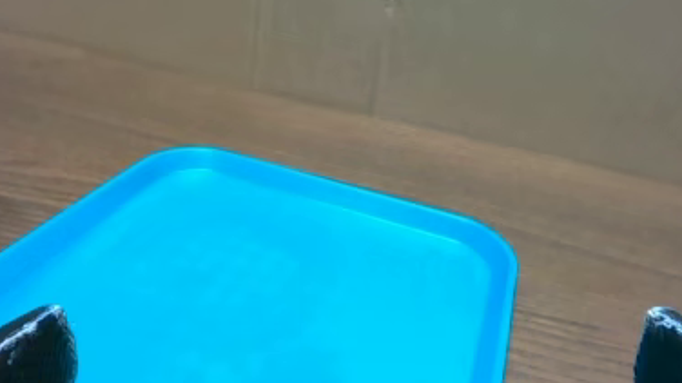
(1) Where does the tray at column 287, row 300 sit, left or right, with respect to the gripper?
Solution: Left
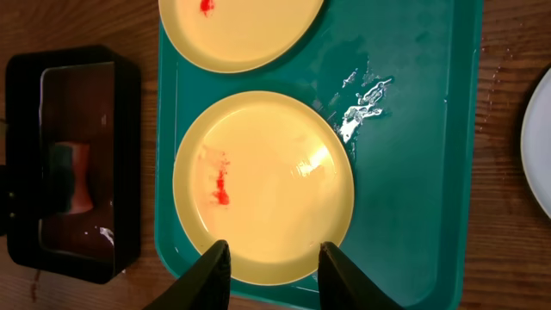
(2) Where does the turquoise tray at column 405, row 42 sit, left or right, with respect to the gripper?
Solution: Right
